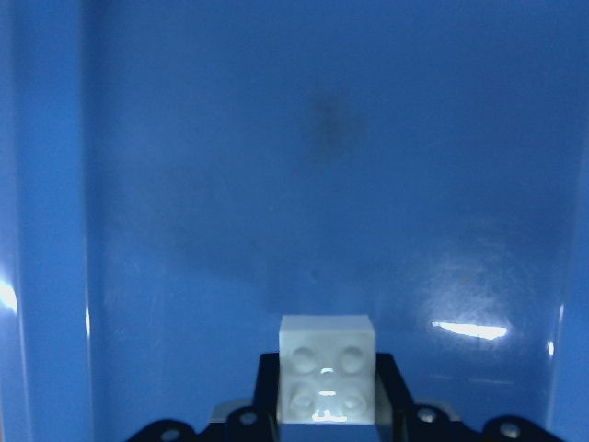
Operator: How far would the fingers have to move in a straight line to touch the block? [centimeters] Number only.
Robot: 2.7
